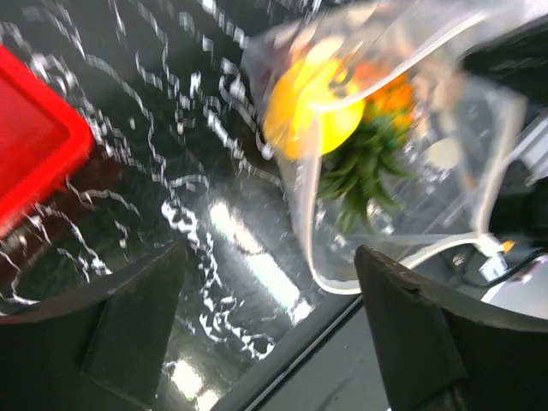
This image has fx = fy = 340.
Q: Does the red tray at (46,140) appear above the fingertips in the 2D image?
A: Yes.
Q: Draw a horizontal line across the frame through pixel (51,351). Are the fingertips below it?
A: No.
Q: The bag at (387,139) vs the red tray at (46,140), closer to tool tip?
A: The bag.
